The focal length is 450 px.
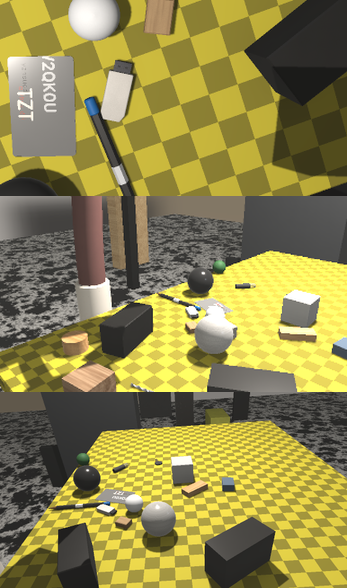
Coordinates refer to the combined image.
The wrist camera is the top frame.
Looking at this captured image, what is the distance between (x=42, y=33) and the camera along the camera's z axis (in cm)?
35.9

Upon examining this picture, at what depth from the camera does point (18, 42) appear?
357 mm

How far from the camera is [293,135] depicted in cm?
40.6

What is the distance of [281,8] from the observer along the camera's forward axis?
382mm
